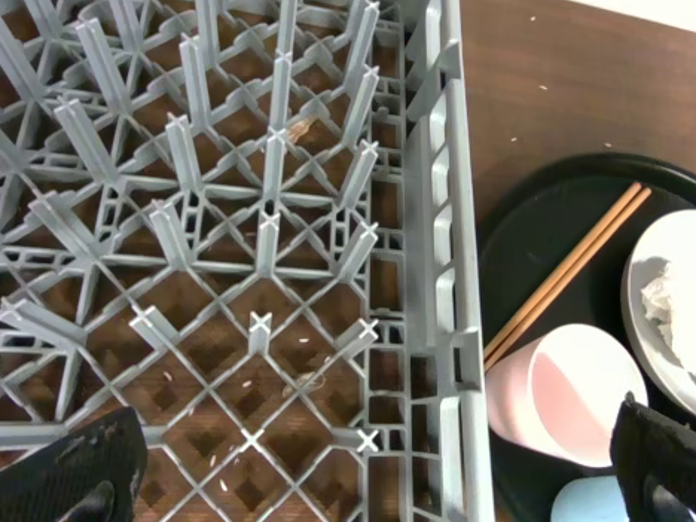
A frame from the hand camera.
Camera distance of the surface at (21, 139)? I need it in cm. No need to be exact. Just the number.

32

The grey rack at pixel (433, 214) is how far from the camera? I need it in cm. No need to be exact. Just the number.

30

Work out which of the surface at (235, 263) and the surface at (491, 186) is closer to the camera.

surface at (235, 263)

